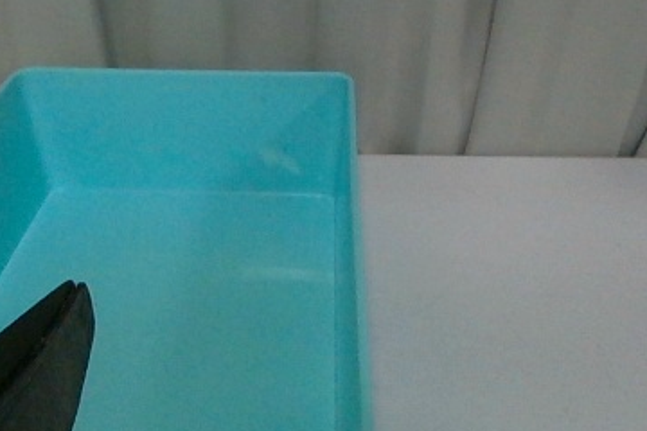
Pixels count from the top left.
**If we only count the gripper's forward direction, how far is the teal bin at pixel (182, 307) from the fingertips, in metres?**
0.255 m

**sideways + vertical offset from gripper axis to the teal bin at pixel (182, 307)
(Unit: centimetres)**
Left: 8.4 cm; down: 24.5 cm

